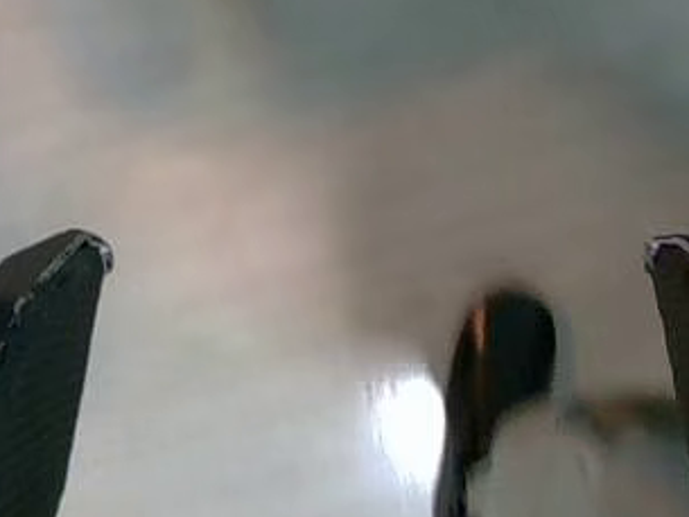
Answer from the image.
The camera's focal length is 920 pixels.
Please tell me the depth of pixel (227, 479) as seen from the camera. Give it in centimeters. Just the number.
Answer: 66.9
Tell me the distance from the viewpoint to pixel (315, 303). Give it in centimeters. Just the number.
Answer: 65.9
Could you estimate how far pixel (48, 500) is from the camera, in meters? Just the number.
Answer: 0.092
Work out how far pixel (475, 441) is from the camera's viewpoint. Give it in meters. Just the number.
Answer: 0.629
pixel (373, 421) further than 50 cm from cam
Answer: yes
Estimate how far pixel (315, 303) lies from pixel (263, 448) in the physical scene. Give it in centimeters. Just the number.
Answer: 10.7
